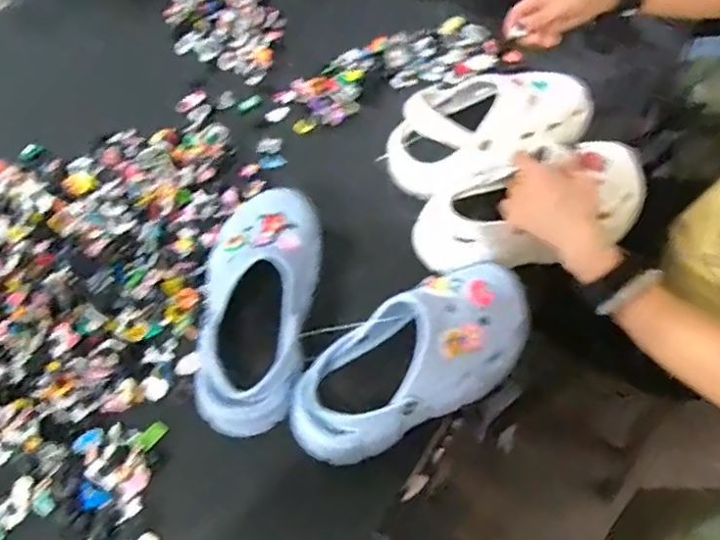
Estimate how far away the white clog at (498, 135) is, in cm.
72.3
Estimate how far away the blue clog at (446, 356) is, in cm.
54.7
